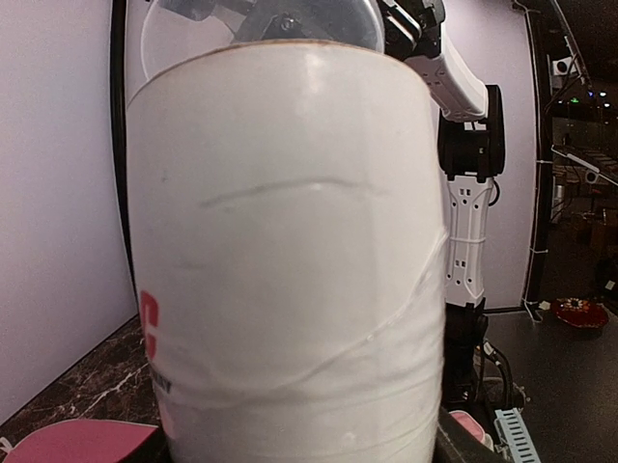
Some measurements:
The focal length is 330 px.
Q1. Estimate depth: the spot at (115, 266).
A) 366 mm
B) 83 mm
C) 772 mm
D) 174 mm
A1. C

Q2. I'm wondering how far the spot at (124, 63) is from the spot at (433, 422).
A) 973 mm
B) 204 mm
C) 446 mm
D) 94 mm
A2. A

Q3. Given the spot at (95, 235) and the spot at (442, 52), return the one closer to the camera.
A) the spot at (95, 235)
B) the spot at (442, 52)
A3. B

Q4. Depth comparison between the spot at (433, 422) and the spot at (52, 237): which is farther?
A) the spot at (433, 422)
B) the spot at (52, 237)
A4. B

Q5. I'd like the distance from the camera to the spot at (124, 63).
A) 1259 mm
B) 726 mm
C) 2183 mm
A5. B

Q6. how far between the spot at (521, 80) and the spot at (52, 237)
A) 127 mm
B) 259 mm
C) 1071 mm
D) 526 mm
A6. C

Q7. Find the real distance, not the image one, between the spot at (442, 52) and the spot at (115, 266).
A) 445 mm
B) 843 mm
A7. B

Q8. In this picture, how far from the camera is the spot at (521, 80)?
A) 564 mm
B) 883 mm
A8. A

